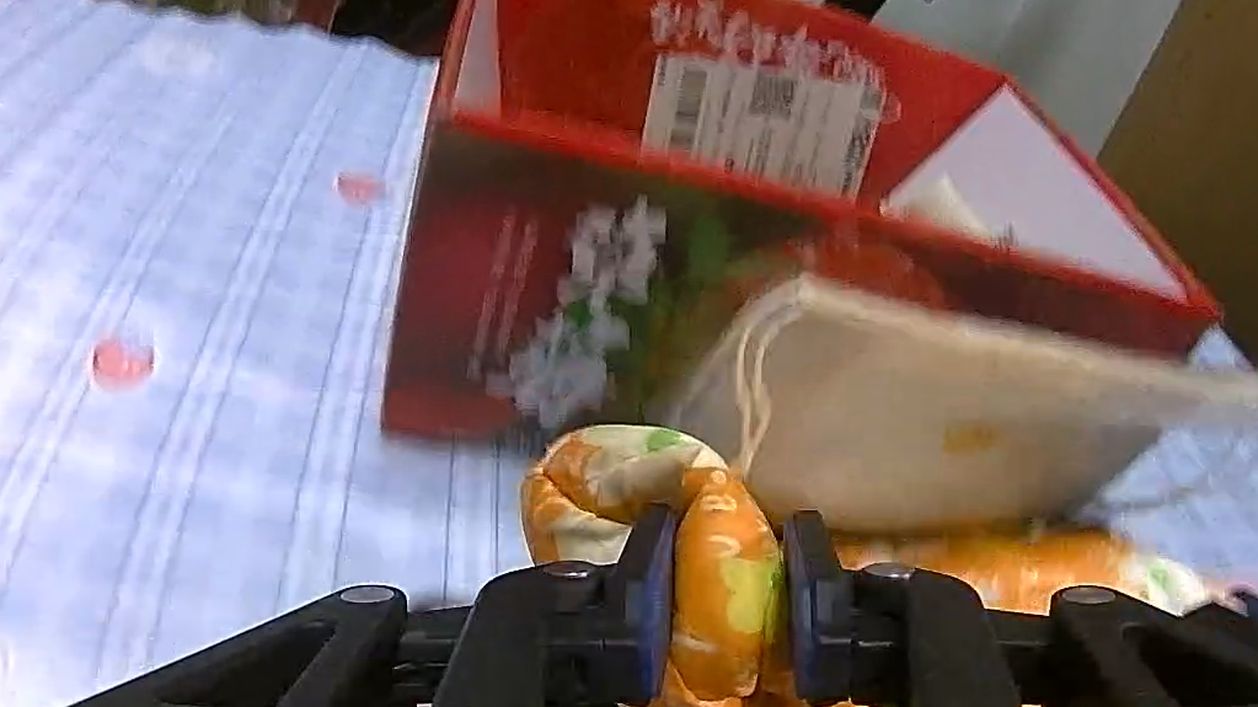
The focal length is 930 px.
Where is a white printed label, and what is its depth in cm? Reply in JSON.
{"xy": [775, 124], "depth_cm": 50.0}
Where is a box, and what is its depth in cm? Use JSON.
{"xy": [610, 214], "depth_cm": 26.4}
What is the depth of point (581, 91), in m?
0.47
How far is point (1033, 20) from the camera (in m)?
1.27
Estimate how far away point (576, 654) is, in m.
0.09
